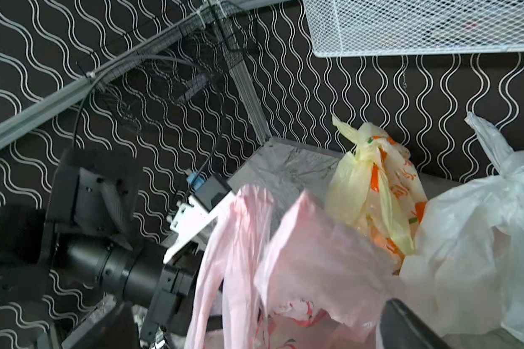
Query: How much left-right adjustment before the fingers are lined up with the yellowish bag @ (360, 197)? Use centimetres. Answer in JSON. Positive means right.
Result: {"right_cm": 15.1}
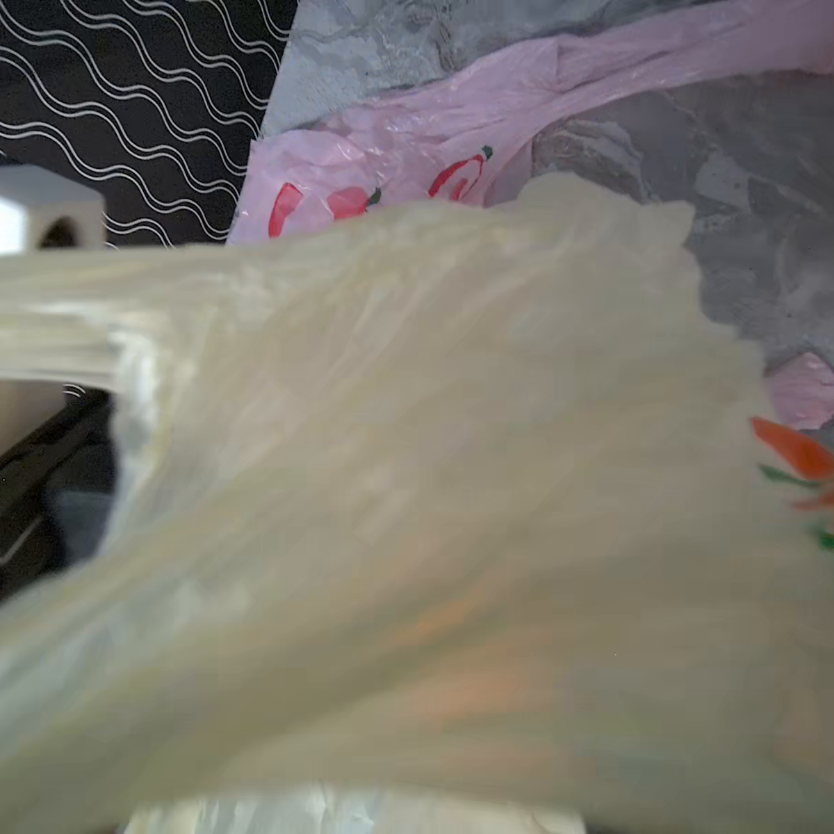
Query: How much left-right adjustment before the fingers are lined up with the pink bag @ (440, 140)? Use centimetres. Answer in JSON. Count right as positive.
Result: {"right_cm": 6.3}
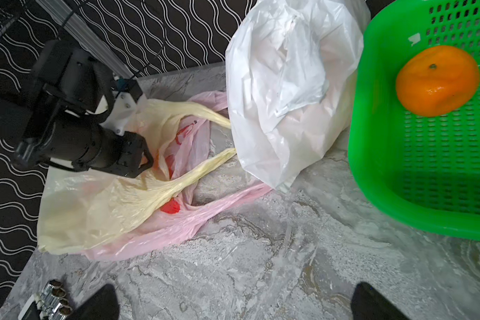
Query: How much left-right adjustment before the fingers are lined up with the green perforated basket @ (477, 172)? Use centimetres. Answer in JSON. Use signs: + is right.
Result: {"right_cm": 25.2}
